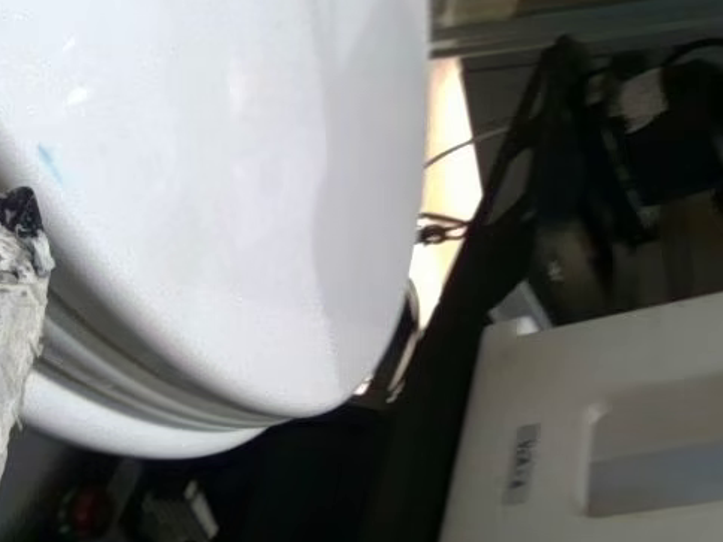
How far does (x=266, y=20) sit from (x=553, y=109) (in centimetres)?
45.4

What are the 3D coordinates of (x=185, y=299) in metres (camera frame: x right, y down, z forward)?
(-0.041, 0.006, 0.225)

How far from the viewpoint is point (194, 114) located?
0.766 ft

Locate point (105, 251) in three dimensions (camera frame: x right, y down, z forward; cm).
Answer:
(-5.2, -0.4, 19.5)

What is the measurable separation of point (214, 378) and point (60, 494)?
33.0cm

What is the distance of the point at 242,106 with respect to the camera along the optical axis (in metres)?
0.259

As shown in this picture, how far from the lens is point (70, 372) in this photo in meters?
0.225

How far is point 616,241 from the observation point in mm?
686

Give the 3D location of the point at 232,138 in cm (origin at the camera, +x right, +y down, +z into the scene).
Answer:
(-3.4, -3.5, 25.2)

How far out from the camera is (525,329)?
1.734ft

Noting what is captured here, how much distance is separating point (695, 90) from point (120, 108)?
585 millimetres

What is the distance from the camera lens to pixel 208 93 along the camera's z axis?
24.1 centimetres

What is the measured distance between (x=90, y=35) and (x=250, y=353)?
96 mm

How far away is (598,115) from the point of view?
2.320 ft

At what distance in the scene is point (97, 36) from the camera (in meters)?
0.196

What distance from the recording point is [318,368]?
0.301m
